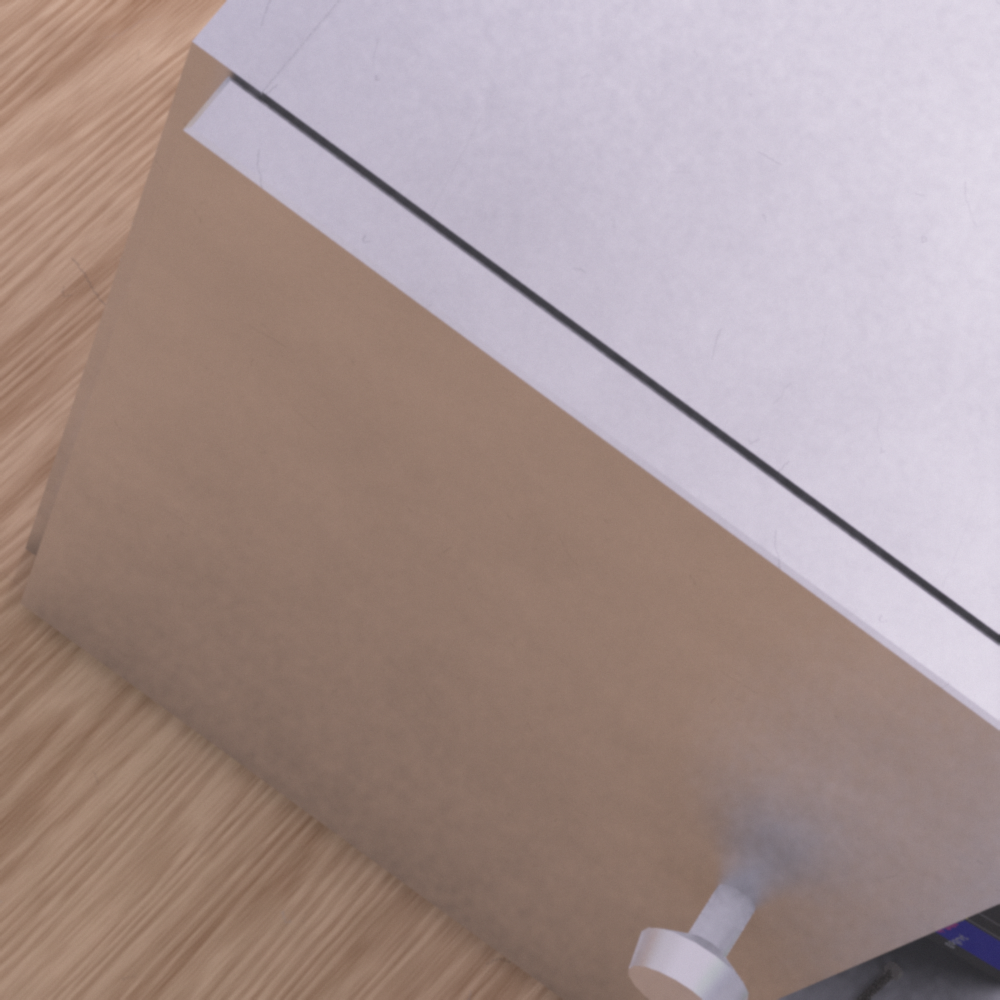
1. Quick one: depth of the spot at pixel (341, 541)? Roughly is fine.
about 591mm
2. Give me the depth of the spot at pixel (736, 94). Roughly is fine.
about 515mm
3. Which has the larger depth value, the spot at pixel (197, 14) or the spot at pixel (514, 60)?
the spot at pixel (197, 14)
4. Can you see whether the spot at pixel (159, 494) or the spot at pixel (798, 997) is farther from the camera?
the spot at pixel (798, 997)
